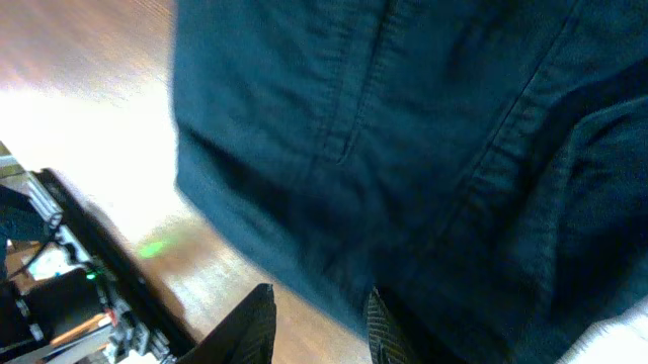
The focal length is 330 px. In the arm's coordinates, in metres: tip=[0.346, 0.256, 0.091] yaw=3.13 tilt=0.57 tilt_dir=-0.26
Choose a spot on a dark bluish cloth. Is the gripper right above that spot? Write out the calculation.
Dark bluish cloth: at (412, 150)
Spot straight below the gripper: (418, 202)
Error right in the image ≈ -0.005 m
Error up in the image ≈ 0.027 m
Image right, in the arm's axes = (cos(yaw), sin(yaw)) = (cos(3.13), sin(3.13)) = (-1.000, 0.012)
Image up, in the arm's axes = (-sin(yaw), cos(yaw)) = (-0.012, -1.000)
Move = error right × image right + error up × image up = -0.005 × (-1.000, 0.012) + 0.027 × (-0.012, -1.000) = (0.005, -0.027) m
New position = tip + move = (0.346, 0.256) + (0.005, -0.027) = (0.351, 0.229) m
Length of the move = √(0.005² + (-0.027)²) = 0.027 m
Lined up (within 0.02 m)? 0.027 ≥ 0.02, so no
